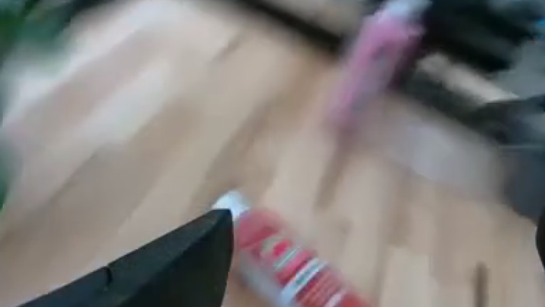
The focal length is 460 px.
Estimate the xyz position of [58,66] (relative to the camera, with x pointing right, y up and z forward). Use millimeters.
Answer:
(-204, 84, 477)

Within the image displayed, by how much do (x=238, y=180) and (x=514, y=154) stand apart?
12.57 inches

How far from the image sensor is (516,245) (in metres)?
0.495

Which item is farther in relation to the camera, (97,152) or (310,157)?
(310,157)

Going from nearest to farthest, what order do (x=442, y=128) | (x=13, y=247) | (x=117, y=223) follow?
(x=13, y=247), (x=117, y=223), (x=442, y=128)

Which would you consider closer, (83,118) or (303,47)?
(83,118)

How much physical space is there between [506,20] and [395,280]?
30.77 inches

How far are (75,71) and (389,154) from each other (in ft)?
1.141

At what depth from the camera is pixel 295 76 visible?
23.43 inches

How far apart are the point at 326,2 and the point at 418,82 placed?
0.226 m

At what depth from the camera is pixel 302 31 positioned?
683 mm

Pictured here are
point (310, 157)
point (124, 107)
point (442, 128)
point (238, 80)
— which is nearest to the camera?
point (124, 107)

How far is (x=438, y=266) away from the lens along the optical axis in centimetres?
43.7

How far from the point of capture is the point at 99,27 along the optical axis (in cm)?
54.2

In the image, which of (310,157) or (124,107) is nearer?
(124,107)

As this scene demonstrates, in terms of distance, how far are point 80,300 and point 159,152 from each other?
0.375m

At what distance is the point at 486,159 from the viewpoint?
23.32 inches

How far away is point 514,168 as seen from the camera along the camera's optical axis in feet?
1.667

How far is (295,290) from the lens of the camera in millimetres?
326

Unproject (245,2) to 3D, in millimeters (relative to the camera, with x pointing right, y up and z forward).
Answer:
(-37, 225, 688)

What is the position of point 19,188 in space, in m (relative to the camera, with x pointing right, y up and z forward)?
(-0.186, -0.025, 0.372)

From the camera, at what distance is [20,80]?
0.448 metres

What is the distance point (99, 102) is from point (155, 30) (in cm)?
15.2
